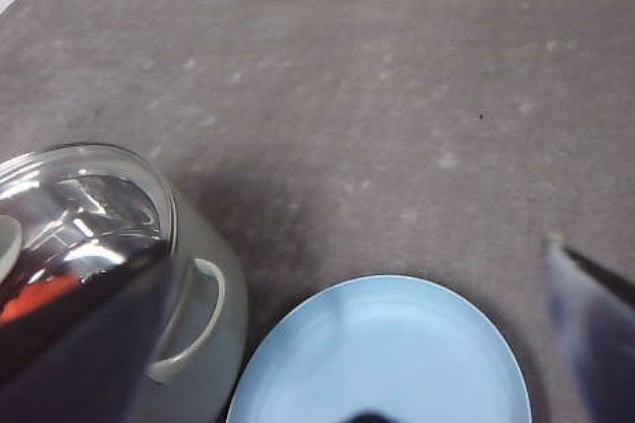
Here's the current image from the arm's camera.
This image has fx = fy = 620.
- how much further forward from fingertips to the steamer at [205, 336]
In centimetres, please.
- Roughly 16.9 cm ahead of the tips.
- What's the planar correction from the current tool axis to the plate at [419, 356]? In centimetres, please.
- Shift 4.2 cm right and 22.7 cm down.
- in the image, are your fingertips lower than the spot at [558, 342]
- No.
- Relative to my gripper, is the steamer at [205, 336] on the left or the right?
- For the steamer at [205, 336], it's left.
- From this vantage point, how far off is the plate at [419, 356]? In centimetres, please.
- I'd say 43.1 cm.
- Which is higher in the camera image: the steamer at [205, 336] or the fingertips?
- The fingertips are higher in the camera image.
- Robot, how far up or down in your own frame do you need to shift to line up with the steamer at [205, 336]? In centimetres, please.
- The steamer at [205, 336] is 15.9 cm down.
